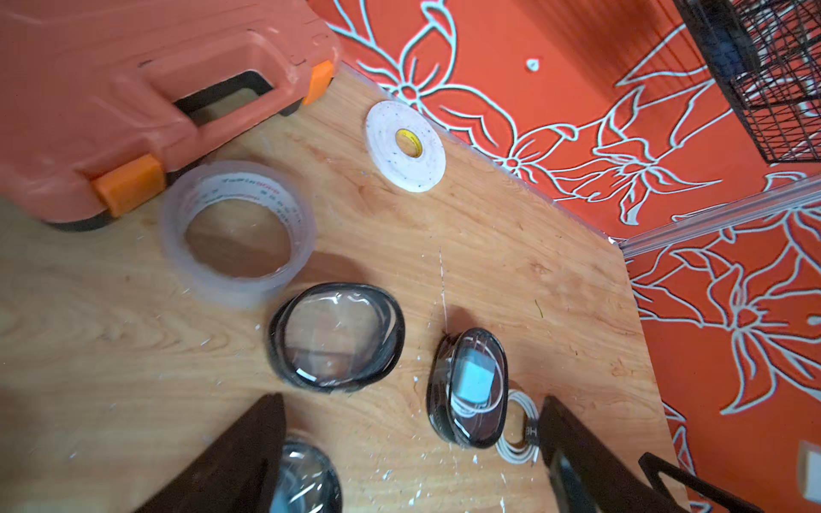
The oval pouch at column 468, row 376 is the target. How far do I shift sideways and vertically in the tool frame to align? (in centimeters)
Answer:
5.3 cm right; 14.8 cm down.
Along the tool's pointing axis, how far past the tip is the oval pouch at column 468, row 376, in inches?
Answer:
Around 5.5 in.
